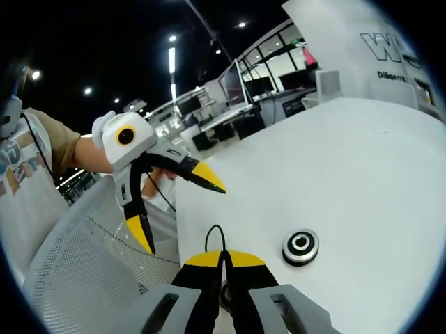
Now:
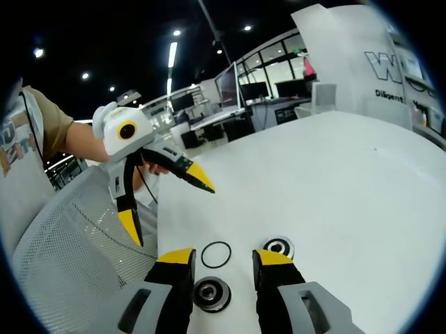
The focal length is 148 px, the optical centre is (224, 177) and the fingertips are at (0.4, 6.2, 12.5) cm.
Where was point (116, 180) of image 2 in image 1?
[122, 187]
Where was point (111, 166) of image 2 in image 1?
[117, 174]
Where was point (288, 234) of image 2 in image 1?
[311, 227]
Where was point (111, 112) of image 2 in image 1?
[109, 120]
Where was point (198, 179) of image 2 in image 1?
[205, 179]
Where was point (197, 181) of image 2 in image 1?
[204, 181]
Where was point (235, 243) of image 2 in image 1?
[256, 242]
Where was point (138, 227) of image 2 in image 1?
[148, 233]
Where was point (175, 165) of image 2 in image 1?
[180, 167]
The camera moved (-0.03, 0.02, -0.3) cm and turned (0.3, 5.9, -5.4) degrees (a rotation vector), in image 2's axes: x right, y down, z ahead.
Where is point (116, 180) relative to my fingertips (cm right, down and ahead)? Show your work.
Match in image 1: (122, 187)
Lens distortion: too large to triangulate
Estimated depth ≈ 16.6 cm
Right of the camera ≈ -15.0 cm
Down from the camera ≈ 0.4 cm
From the fingertips = (right, down, depth) - fingertips = (-15.0, 0.4, 16.6) - (0.4, 6.2, 12.5) = (-15.4, -5.8, 4.1) cm
Would the fingertips close on that exact spot? no
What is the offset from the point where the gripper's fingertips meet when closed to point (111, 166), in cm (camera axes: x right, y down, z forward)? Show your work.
Match in image 1: (117, 174)
Lens distortion: too large to triangulate
Estimated depth ≈ 17.3 cm
Right of the camera ≈ -16.8 cm
Down from the camera ≈ -1.6 cm
From the fingertips = (right, down, depth) - fingertips = (-16.8, -1.6, 17.3) - (0.4, 6.2, 12.5) = (-17.2, -7.8, 4.8) cm
Would the fingertips close on that exact spot? no
